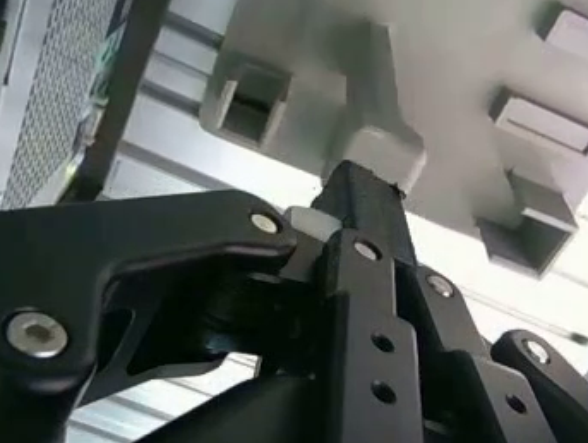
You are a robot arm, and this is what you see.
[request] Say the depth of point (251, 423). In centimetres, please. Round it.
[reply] 8 cm
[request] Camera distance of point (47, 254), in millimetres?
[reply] 87 mm
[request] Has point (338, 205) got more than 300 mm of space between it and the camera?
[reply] No
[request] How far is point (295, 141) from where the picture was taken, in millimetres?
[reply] 373 mm
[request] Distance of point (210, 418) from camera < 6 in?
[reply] Yes
